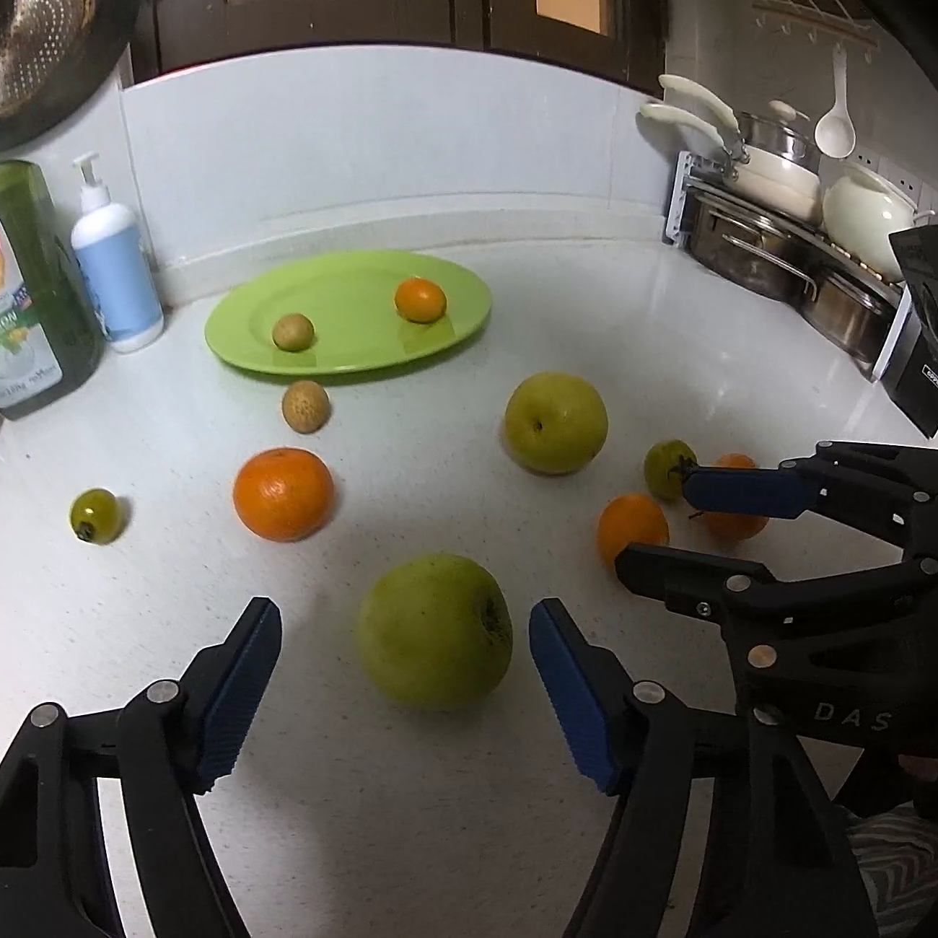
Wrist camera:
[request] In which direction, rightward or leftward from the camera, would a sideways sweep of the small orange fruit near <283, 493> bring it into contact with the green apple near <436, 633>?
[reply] rightward
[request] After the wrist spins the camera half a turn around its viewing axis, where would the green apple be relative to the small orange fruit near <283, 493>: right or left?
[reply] left
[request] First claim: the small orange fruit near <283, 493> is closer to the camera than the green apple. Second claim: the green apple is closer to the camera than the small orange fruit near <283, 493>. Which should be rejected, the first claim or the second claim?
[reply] the first claim
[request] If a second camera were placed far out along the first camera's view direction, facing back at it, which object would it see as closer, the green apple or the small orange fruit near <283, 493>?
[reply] the small orange fruit
